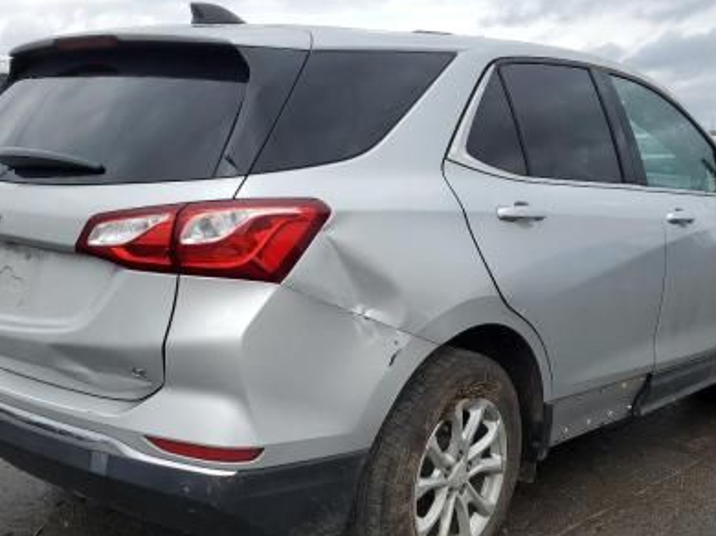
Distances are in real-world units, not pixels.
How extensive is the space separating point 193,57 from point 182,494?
124cm

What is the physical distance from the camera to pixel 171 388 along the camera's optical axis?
249 centimetres

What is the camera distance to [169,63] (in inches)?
113

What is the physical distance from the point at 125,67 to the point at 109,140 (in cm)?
32

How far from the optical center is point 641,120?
4109 millimetres

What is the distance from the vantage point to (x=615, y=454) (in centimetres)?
449

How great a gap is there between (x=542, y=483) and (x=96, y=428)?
2.15 metres

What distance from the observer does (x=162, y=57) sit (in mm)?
2894

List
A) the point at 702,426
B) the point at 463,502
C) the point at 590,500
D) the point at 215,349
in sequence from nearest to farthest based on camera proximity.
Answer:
the point at 215,349 → the point at 463,502 → the point at 590,500 → the point at 702,426

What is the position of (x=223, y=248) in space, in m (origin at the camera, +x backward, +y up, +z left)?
(-2.44, 0.05, 0.34)

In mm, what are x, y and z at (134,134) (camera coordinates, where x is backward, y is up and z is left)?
(-2738, 370, 621)

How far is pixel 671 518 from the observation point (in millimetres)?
3705

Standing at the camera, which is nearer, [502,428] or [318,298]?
[318,298]

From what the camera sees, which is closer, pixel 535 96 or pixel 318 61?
pixel 318 61

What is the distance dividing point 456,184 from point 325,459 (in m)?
0.95

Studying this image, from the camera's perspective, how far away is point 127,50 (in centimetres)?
299

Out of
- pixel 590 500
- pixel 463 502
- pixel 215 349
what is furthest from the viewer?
pixel 590 500

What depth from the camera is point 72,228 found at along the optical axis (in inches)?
103

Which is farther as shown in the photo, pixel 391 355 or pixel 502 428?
pixel 502 428

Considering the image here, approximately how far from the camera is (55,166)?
2807 millimetres

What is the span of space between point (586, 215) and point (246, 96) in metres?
1.37

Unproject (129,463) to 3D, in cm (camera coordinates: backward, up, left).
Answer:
(-253, -51, 60)

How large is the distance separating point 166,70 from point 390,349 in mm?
1042
